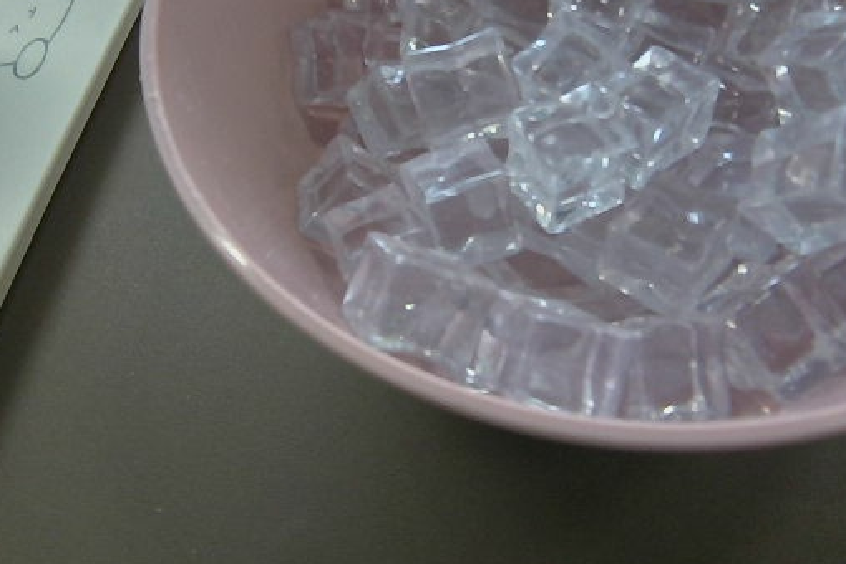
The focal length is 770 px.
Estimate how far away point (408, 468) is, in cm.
20.2
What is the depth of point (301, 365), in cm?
22.1
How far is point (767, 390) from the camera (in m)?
0.154
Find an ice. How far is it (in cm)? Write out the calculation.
Position in the image: (828, 171)
Endpoints: (812, 116), (834, 244)
Size in pixels = √((834 − 812)² + (244 − 116)²) = 130 px
Physical size ≈ 2.8 cm
Depth = focal length × physical size ÷ size in pixels = 770 × 2.8 ÷ 130 = 16.6 cm
